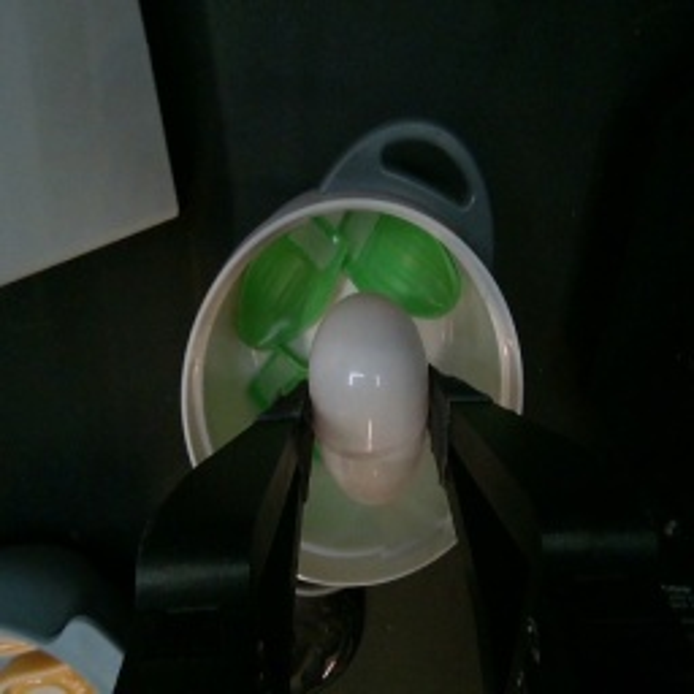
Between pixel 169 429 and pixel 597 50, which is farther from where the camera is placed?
pixel 169 429

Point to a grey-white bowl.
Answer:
(212, 340)

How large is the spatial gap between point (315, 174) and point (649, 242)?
0.462 feet

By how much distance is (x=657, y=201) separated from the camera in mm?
172

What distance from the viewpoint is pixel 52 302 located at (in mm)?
176

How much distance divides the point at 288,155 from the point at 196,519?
11.1cm

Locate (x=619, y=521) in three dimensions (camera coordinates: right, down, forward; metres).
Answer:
(0.046, 0.023, 0.072)

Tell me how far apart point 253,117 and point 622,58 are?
0.430ft

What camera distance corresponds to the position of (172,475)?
0.665 feet

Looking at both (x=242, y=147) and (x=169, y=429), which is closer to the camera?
(x=242, y=147)

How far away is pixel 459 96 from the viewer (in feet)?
0.50

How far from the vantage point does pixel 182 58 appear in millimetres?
147

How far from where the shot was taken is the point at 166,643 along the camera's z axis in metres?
0.07

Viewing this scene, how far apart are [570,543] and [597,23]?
0.14m

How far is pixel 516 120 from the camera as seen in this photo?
15.4 centimetres

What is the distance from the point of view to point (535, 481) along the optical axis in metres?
0.08

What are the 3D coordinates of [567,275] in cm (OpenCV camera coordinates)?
(9.0, -2.1, 17.4)

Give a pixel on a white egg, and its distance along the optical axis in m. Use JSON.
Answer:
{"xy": [367, 383], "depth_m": 0.116}

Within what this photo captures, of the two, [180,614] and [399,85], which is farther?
[399,85]
